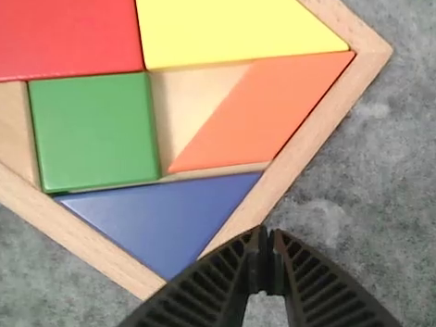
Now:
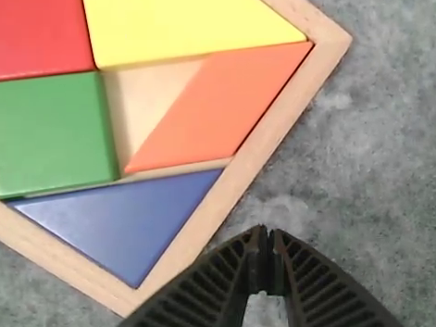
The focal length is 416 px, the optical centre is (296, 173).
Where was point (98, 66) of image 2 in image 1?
[147, 67]
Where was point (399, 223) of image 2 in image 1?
[427, 231]
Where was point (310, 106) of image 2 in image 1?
[349, 115]
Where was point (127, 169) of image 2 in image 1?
[170, 169]
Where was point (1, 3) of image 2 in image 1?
[55, 0]
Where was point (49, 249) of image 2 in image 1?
[92, 244]
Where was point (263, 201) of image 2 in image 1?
[299, 204]
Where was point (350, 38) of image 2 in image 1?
[391, 49]
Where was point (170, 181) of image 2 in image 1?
[212, 182]
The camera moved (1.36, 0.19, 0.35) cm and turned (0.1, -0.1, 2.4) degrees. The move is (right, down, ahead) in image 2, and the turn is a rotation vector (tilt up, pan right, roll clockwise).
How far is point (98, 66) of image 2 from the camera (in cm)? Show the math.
In image 1: (147, 67)
Lens distortion: small
Without the rotation = (147, 67) rotated by (-0.1, 0.1, -2.4) degrees = (144, 74)
Shift in x = 144 - 98 = 46 px
Pixels from centre = 144 - 296 = -152 px
Depth = (focal length * move right - pixels from centre * move ahead) / shift = (416 * 1.36 - (-152) * 0.35) / 46 = (565.76 - (-53.2)) / 46 = 618.96 / 46 = 13.5 cm
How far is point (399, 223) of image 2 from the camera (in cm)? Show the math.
In image 1: (427, 231)
Lens distortion: small
Without the rotation = (427, 231) rotated by (-0.1, 0.1, -2.4) degrees = (430, 226)
Shift in x = 430 - 399 = 31 px
Pixels from centre = 430 - 296 = 134 px
Depth = (focal length * move right - pixels from centre * move ahead) / shift = (416 * 1.36 - 134 * 0.35) / 31 = (565.76 - 46.9) / 31 = 518.86 / 31 = 16.7 cm
